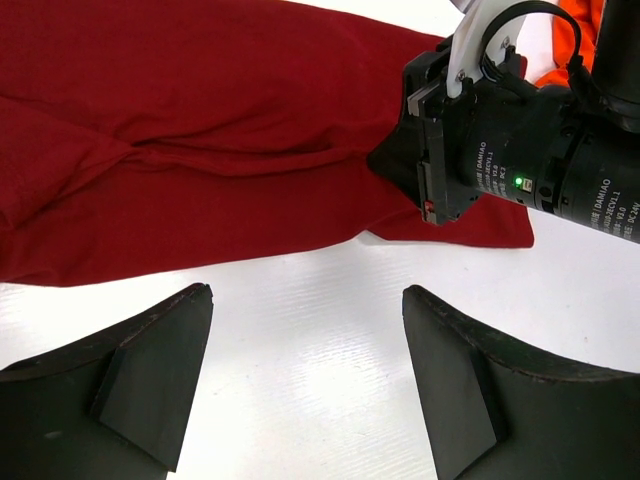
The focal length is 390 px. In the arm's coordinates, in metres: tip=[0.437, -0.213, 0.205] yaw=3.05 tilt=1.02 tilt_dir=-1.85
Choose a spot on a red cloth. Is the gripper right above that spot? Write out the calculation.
Red cloth: at (194, 132)
Going straight down, the gripper lands at: (248, 286)
Offset right in the image ≈ -0.048 m
Offset up in the image ≈ 0.125 m
Image right, in the arm's axes = (cos(yaw), sin(yaw)) = (cos(3.05), sin(3.05)) = (-0.996, 0.091)
Image up, in the arm's axes = (-sin(yaw), cos(yaw)) = (-0.091, -0.996)
Move = offset right × image right + offset up × image up = -0.048 × (-0.996, 0.091) + 0.125 × (-0.091, -0.996) = (0.036, -0.129) m
Target = tip + move = (0.437, -0.213) + (0.036, -0.129) = (0.473, -0.342) m
Length of the move = √(0.036² + (-0.129)²) = 0.134 m
Lined up (within 0.02 m)? 0.134 ≥ 0.02, so no
